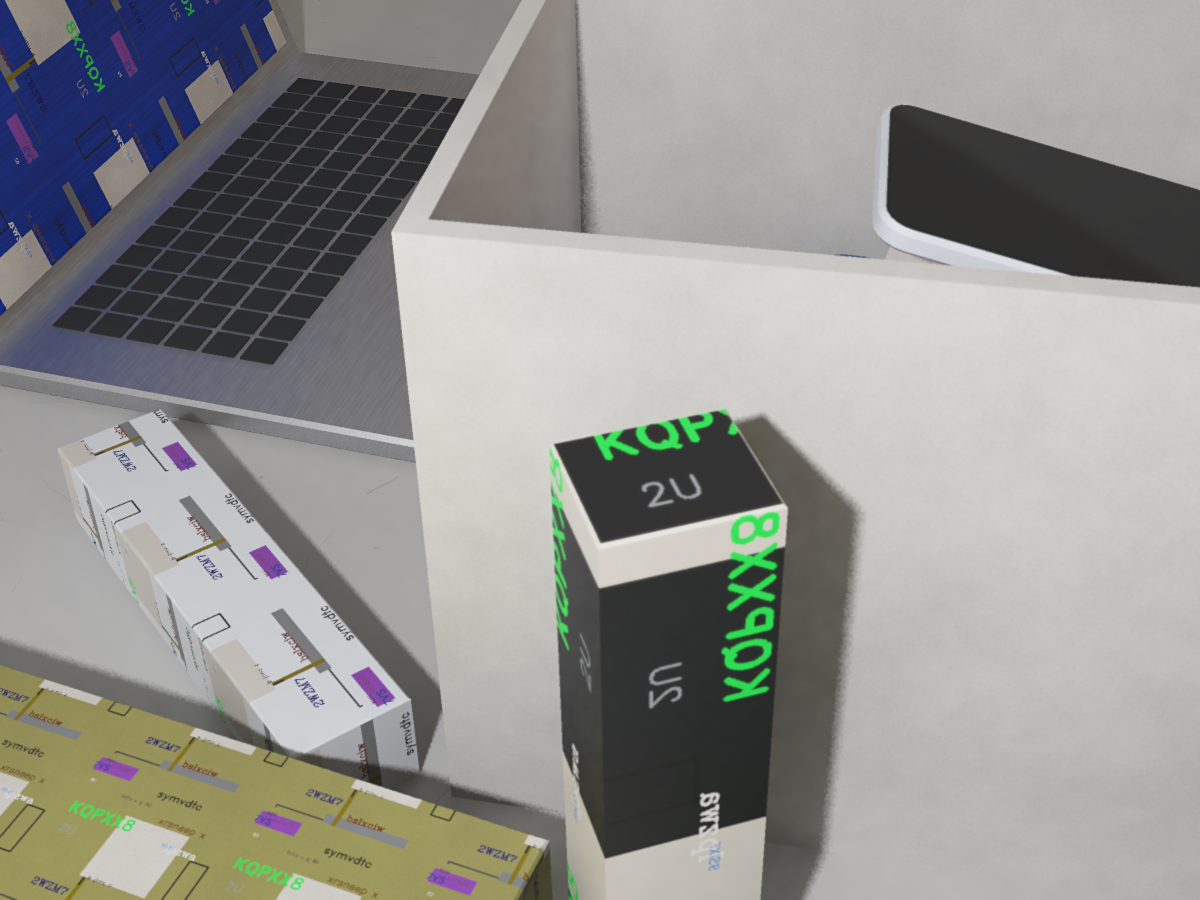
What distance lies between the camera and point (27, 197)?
786 mm

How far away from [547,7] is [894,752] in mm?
261

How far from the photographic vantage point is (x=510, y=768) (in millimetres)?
553

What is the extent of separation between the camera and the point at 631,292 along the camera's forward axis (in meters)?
0.43

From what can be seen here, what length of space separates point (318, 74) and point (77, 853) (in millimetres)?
593

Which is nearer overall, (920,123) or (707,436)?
(707,436)

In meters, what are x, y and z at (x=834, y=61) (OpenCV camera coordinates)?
(0.081, -0.135, 0.585)

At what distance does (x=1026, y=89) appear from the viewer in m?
0.58

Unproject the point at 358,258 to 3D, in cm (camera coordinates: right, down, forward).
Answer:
(-11.7, -9.3, 81.5)

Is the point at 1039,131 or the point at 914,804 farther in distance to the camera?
the point at 1039,131

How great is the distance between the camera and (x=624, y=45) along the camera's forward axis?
0.60 meters

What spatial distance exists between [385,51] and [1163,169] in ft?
1.86

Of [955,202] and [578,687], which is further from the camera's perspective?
[955,202]

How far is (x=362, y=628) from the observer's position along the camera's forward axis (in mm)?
632

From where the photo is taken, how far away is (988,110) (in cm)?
58.5

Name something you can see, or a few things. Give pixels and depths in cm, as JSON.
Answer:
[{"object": "laptop", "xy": [209, 216], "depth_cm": 84.7}]

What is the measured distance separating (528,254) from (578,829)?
15.7 cm

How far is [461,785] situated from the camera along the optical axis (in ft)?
1.85
